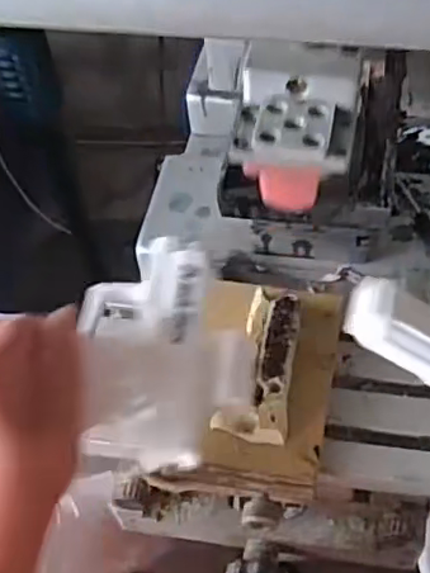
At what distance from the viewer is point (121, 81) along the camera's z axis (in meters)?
1.686

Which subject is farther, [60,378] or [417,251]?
[417,251]

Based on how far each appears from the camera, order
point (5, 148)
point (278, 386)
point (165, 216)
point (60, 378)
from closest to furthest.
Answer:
point (60, 378)
point (278, 386)
point (165, 216)
point (5, 148)

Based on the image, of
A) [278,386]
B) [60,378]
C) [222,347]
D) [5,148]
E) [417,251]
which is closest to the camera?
[60,378]

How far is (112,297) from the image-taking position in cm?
39.0

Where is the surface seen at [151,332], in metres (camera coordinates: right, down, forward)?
(-0.032, 0.024, 0.361)

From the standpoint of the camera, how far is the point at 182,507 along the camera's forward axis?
447mm

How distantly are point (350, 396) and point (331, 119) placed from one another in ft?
0.515

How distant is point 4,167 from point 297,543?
1315mm

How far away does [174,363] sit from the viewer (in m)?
0.351

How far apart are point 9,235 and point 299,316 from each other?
131.4cm

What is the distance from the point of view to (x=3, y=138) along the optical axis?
1.547 metres

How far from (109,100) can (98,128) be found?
6.9 centimetres

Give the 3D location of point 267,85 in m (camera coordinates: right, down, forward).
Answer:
(0.028, -0.106, 0.385)

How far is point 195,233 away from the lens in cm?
62.5

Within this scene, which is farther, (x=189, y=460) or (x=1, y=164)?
(x=1, y=164)

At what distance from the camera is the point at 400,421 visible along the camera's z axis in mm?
402

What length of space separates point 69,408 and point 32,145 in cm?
132.9

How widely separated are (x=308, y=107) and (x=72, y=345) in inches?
6.97

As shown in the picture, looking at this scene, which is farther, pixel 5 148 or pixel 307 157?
pixel 5 148

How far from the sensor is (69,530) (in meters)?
0.661

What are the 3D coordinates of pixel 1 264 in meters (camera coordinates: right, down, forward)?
(-0.475, -0.047, 1.643)

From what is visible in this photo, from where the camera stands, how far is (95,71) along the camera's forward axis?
65.91 inches
